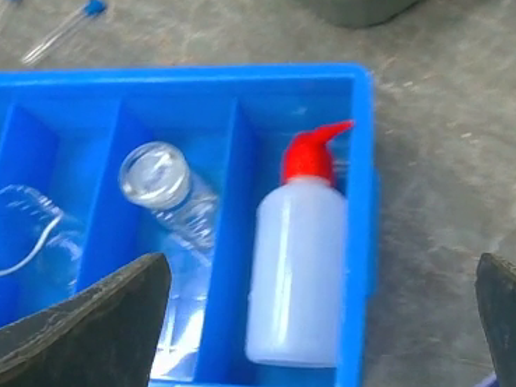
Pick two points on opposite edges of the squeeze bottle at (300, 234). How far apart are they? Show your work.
Physical span ≈ 14.8 cm
Edges: (290, 366), (308, 131)
Apparent span = √((308 - 290)² + (366 - 131)²) = 236 px
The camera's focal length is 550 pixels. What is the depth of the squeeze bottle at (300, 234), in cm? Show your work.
Distance = focal length · physical span / apparent span = 550 · 14.8 / 236 = 34.5 cm
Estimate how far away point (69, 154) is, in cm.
42.7
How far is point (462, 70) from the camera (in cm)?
41.5
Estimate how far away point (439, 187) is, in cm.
38.3
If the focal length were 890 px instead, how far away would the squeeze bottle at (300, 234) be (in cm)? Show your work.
Distance = focal length · physical span / apparent span = 890 · 14.8 / 236 = 55.8 cm
